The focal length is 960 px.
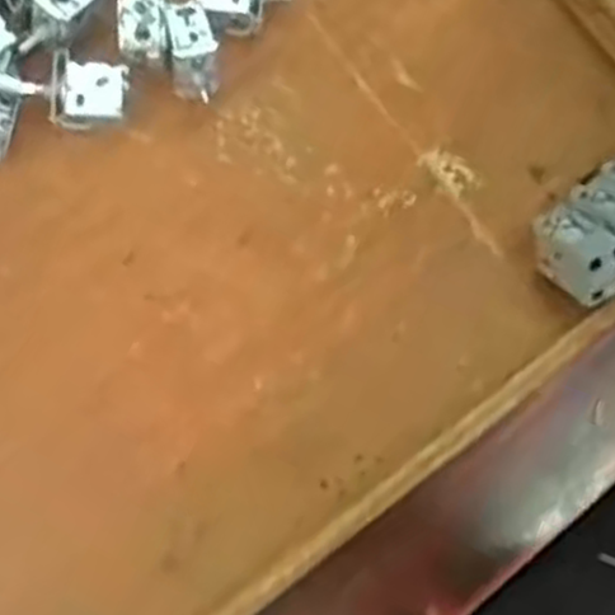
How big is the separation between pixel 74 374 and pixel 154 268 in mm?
69

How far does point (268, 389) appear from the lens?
504mm

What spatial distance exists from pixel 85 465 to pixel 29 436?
3.3 cm

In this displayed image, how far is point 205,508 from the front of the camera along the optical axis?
19.64 inches

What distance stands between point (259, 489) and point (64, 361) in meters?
0.120

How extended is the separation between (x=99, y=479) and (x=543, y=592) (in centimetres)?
22.2

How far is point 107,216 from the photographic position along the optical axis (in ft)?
1.648

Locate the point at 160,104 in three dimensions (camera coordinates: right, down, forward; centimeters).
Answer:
(-8.2, -11.3, 51.9)

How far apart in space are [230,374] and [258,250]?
67mm

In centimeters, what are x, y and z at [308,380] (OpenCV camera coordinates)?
(-0.1, 3.7, 50.8)

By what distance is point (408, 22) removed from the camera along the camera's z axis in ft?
1.812

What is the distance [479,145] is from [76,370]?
0.845 ft

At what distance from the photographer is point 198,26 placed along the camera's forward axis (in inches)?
19.45

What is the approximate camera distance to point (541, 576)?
48.3 cm

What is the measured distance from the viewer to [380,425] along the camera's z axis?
50.7 cm

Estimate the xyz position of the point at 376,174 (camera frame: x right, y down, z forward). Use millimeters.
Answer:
(38, -75, 532)

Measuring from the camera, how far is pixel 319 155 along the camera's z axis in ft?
1.731

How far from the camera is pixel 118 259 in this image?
0.498m
